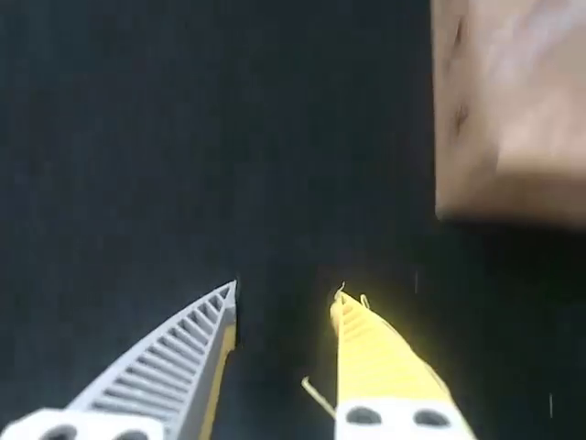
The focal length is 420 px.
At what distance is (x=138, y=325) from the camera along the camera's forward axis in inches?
5.96

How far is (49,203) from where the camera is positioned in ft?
0.541

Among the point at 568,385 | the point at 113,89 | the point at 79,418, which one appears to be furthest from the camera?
the point at 113,89

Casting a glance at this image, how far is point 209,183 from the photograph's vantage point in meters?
0.165

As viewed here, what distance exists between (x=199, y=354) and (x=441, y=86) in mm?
134

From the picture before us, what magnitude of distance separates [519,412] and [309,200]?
10.1 cm

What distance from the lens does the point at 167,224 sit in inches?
6.33

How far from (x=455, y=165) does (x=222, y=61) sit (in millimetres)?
105

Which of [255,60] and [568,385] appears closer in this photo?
[568,385]

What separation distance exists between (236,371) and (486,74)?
4.89 inches

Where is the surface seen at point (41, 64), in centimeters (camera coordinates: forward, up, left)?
(18.2, 6.5, 10.4)

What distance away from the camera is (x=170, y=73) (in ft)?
0.586

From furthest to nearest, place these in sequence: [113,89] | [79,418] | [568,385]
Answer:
[113,89], [568,385], [79,418]

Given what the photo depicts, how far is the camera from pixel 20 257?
160mm

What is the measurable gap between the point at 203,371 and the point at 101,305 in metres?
0.083

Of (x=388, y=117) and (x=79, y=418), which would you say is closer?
(x=79, y=418)

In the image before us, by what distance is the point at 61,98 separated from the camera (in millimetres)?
177

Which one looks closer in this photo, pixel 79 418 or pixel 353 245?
pixel 79 418

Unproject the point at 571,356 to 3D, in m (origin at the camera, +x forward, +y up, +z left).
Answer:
(0.143, -0.049, -0.100)

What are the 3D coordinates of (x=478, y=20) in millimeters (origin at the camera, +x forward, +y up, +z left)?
(129, 60, -61)

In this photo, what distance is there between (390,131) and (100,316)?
132mm

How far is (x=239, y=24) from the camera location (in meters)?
0.185

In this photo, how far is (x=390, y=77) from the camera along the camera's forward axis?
174 millimetres
